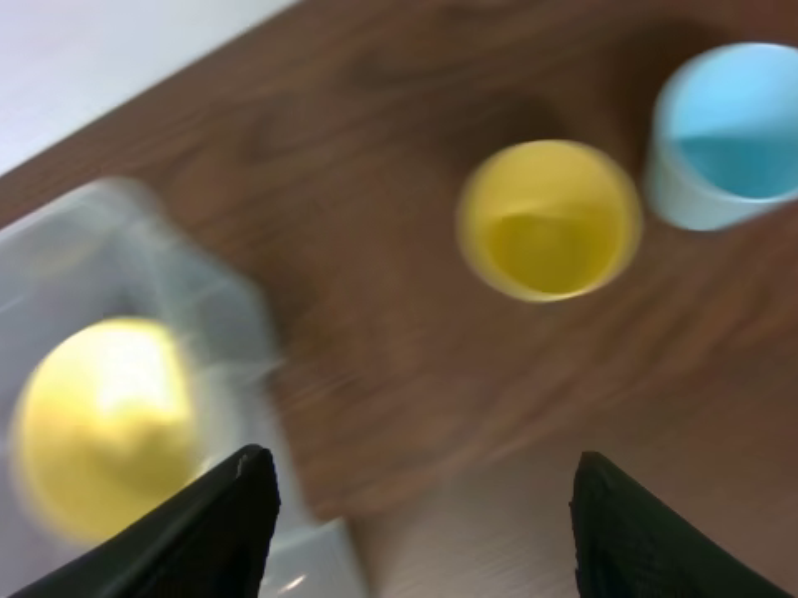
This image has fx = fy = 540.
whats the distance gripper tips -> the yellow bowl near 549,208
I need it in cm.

around 25.8 cm

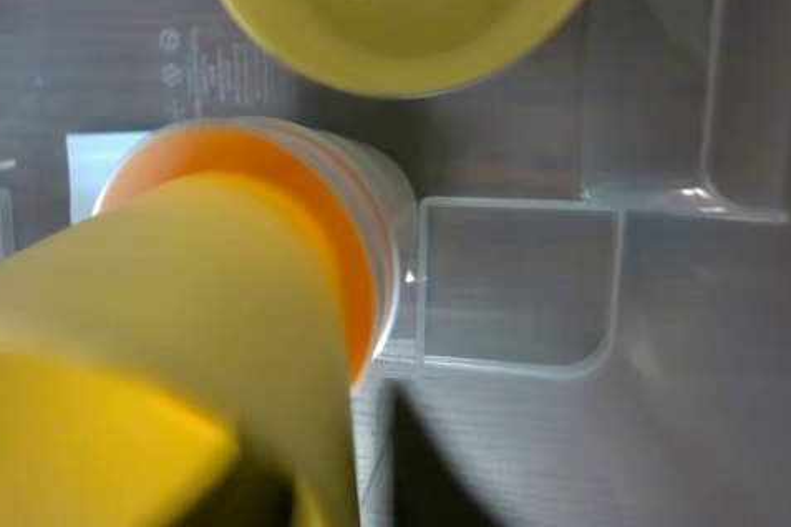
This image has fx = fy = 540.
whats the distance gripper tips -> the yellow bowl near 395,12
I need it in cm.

around 14.7 cm

